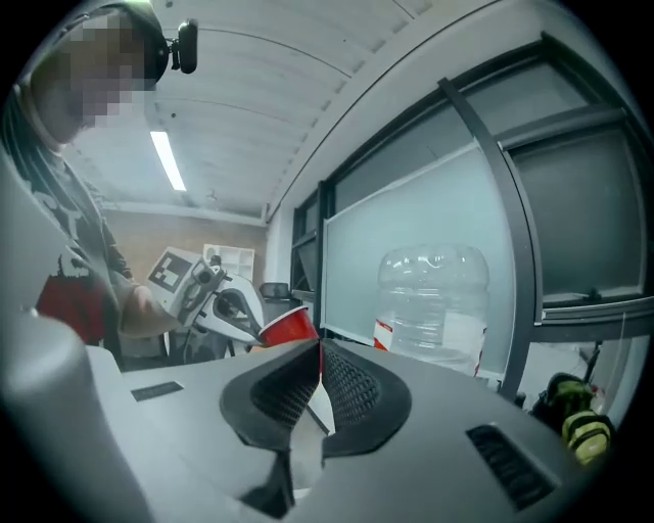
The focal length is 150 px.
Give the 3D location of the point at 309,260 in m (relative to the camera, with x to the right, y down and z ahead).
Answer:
(-0.257, -0.006, 2.284)

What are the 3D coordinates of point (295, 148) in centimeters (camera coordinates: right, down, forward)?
(-37.8, -139.7, 165.2)

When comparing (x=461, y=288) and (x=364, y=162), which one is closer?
(x=461, y=288)

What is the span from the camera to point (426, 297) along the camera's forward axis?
22.9cm

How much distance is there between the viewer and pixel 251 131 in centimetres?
131.7

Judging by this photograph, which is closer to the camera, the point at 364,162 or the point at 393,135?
the point at 393,135

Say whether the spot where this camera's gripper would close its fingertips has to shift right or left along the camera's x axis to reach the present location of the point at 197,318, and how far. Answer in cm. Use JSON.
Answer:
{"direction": "left", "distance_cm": 16.9}

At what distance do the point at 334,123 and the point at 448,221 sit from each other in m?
1.275

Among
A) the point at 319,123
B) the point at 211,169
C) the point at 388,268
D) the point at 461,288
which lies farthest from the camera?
the point at 211,169

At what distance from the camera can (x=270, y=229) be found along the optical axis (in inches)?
119.52

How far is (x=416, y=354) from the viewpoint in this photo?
22.1 cm

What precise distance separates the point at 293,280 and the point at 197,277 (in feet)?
7.692

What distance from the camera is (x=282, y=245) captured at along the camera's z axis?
2.463 metres

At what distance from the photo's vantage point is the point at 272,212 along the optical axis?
2923 mm

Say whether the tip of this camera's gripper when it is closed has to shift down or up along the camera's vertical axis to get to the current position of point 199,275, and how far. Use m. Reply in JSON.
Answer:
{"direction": "up", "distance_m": 0.033}

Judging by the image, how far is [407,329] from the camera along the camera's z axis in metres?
0.240

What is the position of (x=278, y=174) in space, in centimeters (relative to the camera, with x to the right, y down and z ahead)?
(-72.3, -131.9, 210.6)

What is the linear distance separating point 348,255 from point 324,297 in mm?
590

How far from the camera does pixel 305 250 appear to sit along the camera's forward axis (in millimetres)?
2347

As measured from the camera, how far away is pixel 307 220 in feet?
8.493

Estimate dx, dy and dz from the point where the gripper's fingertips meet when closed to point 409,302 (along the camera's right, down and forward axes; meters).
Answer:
(0.153, 0.020, 0.143)

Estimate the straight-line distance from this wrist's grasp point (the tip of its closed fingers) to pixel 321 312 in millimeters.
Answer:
1672

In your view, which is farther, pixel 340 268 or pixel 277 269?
pixel 277 269

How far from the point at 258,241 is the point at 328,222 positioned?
198.9cm

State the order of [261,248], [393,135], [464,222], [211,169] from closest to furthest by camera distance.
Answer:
[464,222] → [393,135] → [211,169] → [261,248]

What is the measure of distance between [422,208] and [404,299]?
0.855m

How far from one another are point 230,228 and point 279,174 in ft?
5.217
